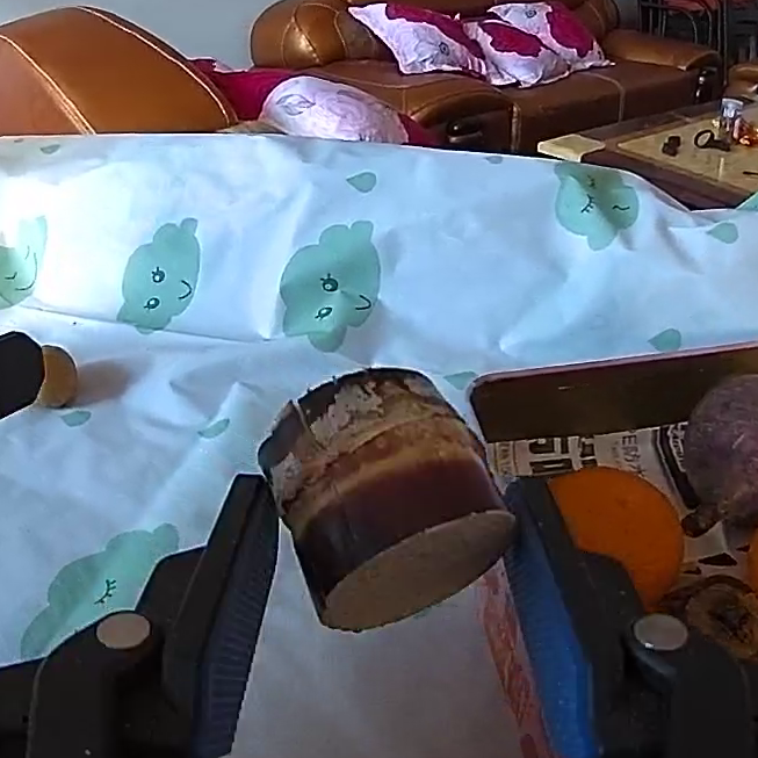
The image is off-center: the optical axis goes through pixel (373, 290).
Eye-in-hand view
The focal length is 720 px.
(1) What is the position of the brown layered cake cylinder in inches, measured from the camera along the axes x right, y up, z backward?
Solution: 0.0, -1.0, -3.8
